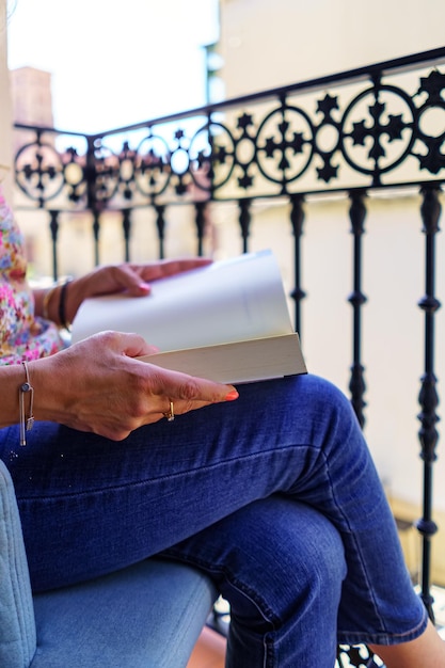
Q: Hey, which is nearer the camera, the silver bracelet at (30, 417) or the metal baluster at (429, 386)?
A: the silver bracelet
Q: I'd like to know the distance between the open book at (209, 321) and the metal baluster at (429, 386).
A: 457 millimetres
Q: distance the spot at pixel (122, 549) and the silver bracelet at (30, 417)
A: 174 millimetres
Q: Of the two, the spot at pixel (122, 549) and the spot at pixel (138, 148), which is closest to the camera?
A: the spot at pixel (122, 549)
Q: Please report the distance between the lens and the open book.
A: 1085 millimetres
